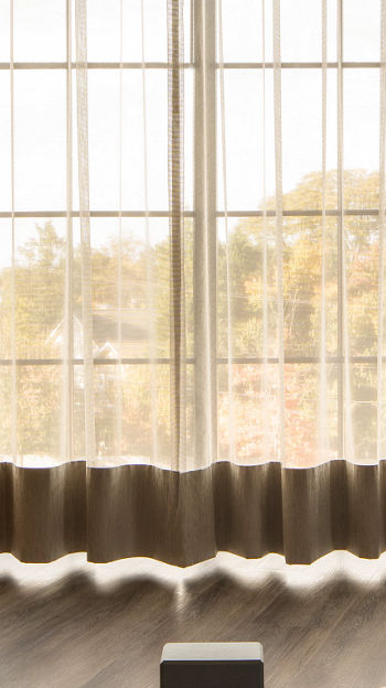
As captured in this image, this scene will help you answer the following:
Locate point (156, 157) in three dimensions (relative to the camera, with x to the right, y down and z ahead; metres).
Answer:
(-0.11, -0.57, 2.82)

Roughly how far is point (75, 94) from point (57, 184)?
0.92ft

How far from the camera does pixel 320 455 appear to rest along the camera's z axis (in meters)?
2.86

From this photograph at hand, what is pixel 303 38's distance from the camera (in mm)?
2788

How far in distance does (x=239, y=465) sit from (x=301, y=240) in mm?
723

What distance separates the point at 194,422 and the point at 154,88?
1.03 metres

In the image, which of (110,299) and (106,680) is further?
(110,299)

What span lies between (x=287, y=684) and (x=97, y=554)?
0.90 m

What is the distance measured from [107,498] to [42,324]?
0.57 m

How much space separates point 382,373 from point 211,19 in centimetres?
120

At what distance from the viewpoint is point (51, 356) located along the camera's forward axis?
288 centimetres

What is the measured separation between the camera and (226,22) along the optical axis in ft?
9.16

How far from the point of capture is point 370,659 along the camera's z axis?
223 centimetres

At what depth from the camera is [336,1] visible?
2776 mm

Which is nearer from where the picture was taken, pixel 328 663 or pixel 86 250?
pixel 328 663

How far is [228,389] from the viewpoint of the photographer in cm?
288

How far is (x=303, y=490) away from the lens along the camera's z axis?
9.24ft

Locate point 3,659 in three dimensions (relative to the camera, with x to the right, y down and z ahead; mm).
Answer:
(-456, 762, 2271)

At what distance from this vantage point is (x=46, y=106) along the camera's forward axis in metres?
2.82

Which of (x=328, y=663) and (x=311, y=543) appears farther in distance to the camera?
(x=311, y=543)

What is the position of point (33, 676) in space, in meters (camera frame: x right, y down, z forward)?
(-0.37, 0.77, 2.18)
